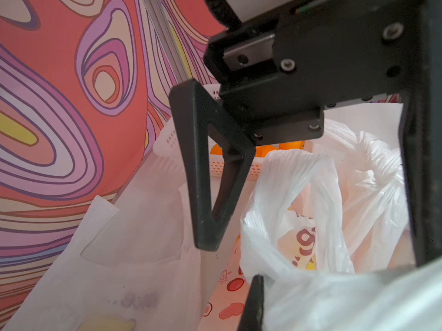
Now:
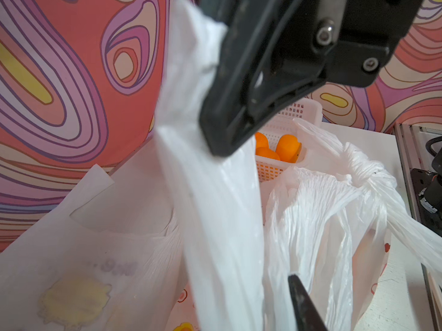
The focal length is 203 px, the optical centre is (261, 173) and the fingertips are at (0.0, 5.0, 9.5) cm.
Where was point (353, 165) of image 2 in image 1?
[373, 158]
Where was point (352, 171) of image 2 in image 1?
[373, 165]
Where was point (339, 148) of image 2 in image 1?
[353, 139]
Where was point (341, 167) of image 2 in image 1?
[360, 162]
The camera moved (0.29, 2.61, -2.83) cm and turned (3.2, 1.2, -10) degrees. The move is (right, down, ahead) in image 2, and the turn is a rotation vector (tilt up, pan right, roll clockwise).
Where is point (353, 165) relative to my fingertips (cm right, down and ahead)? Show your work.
Same point in image 1: (373, 158)
Lens distortion: small
Corrected for the turn = (373, 158) rotated by (-3.2, -1.2, 10) degrees = (367, 188)
Parallax in y = 188 − 165 = 23 px
Pixels from centre = 188 − 173 = 15 px
Depth = (focal length × move down − pixels from centre × move ahead) ÷ parallax = (203 × 2.61 − 15 × (-2.83)) ÷ 23 = (529.83 − (-42.45)) ÷ 23 = 572.28 ÷ 23 = 24.9 cm
Right of the camera = (x − centre x) × depth ÷ focal length = (353 − 261) × 24.9 ÷ 203 = 11.3 cm
Down from the camera = (y − centre y) × depth ÷ focal length = (165 − 173) × 24.9 ÷ 203 = -1.0 cm
Offset = (right, down, depth) − fingertips = (11.3, -1.0, 24.9) − (0.0, 5.0, 9.5) = (11.3, -6.0, 15.4) cm
Between the fingers? no
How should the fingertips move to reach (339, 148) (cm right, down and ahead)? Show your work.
Same point in image 1: (353, 139)
Lens distortion: small
Corrected for the turn = (353, 139) rotated by (-3.2, -1.2, 10) degrees = (351, 167)
Parallax in y = 167 − 148 = 19 px
Pixels from centre = 167 − 173 = -6 px
Depth = (focal length × move down − pixels from centre × move ahead) ÷ parallax = (203 × 2.61 − (-6) × (-2.83)) ÷ 19 = (529.83 − 16.98) ÷ 19 = 512.85 ÷ 19 = 27.0 cm
Right of the camera ≈ 10.4 cm
Down from the camera ≈ -3.1 cm
Offset = (right, down, depth) − fingertips = (10.4, -3.1, 27.0) − (0.0, 5.0, 9.5) = (10.4, -8.1, 17.5) cm
Between the fingers? no
